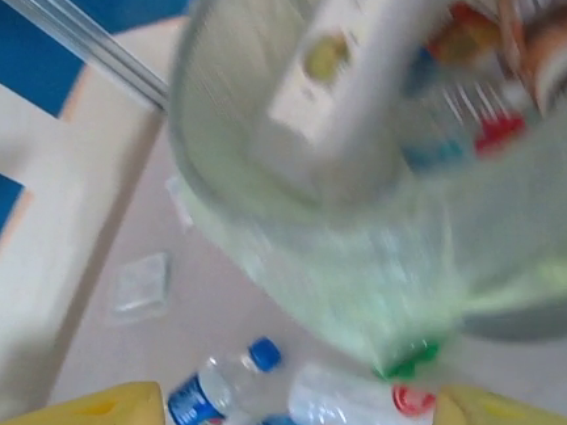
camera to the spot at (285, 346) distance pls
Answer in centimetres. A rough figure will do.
51 centimetres
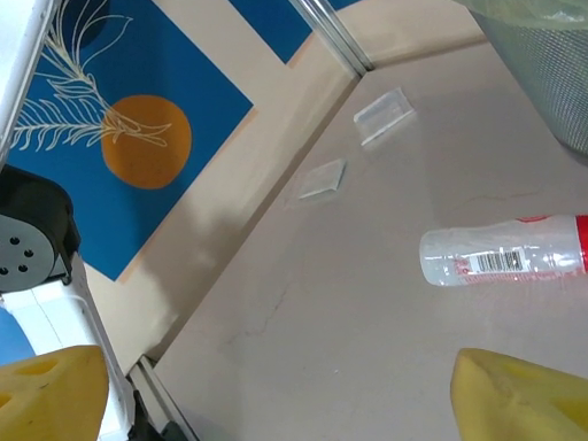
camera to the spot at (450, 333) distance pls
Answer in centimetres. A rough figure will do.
43 centimetres
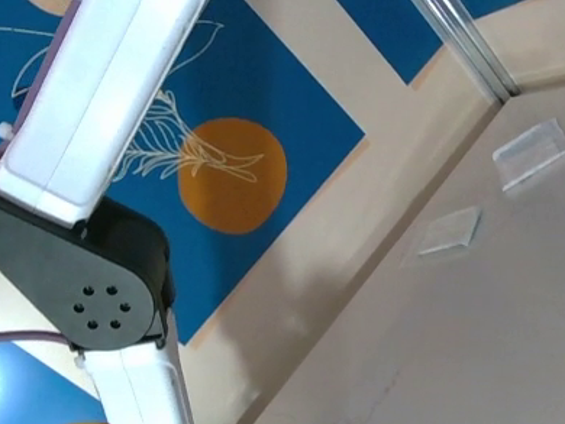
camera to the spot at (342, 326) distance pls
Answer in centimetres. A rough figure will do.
78 centimetres
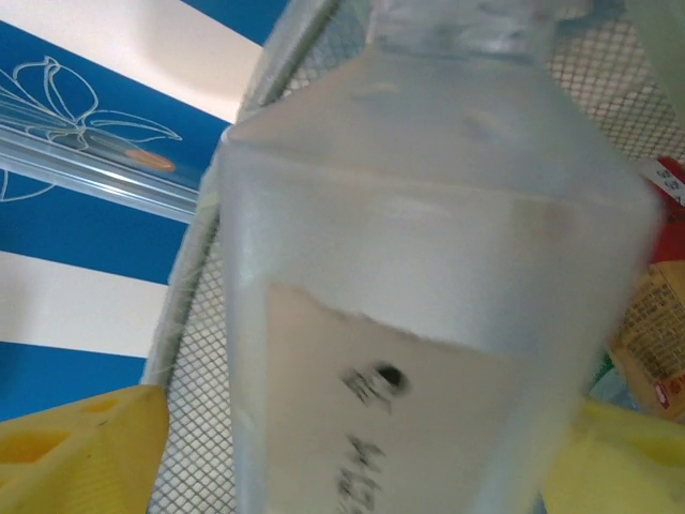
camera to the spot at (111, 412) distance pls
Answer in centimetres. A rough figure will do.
8 centimetres
